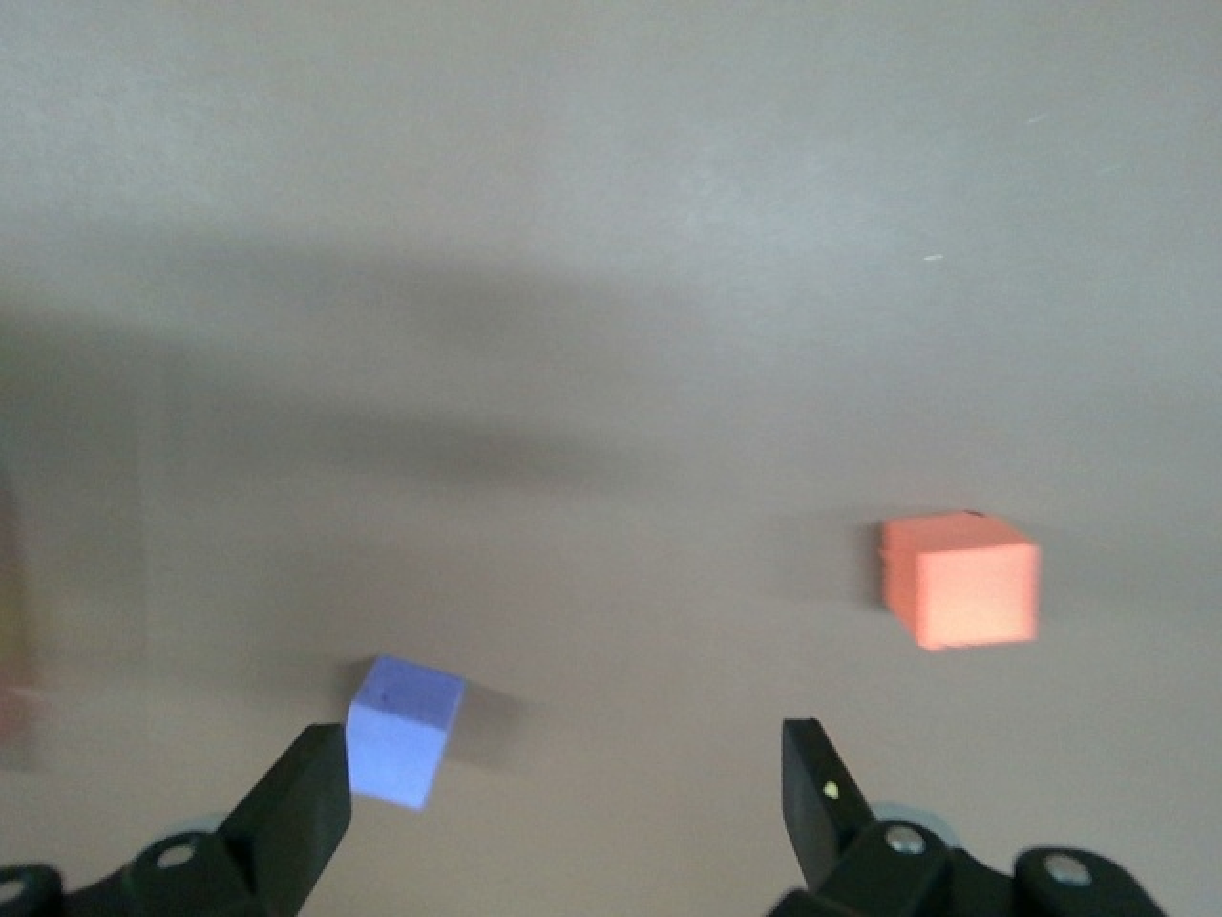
1. Sorting detections by x ascending, would the orange-red block located at [961, 583] come before or after an object sitting exactly at the image centre?
after
2. Which side of the purple cube located at [401, 728], right or left, should a spoon go if it must sit between the purple cube located at [401, 728] and the orange-red block located at [961, 583] in the picture?
right
3. Using top-left origin pixel coordinates, which of the orange-red block located at [961, 583] or the purple cube located at [401, 728] has the maximum vertical coordinate?
the purple cube
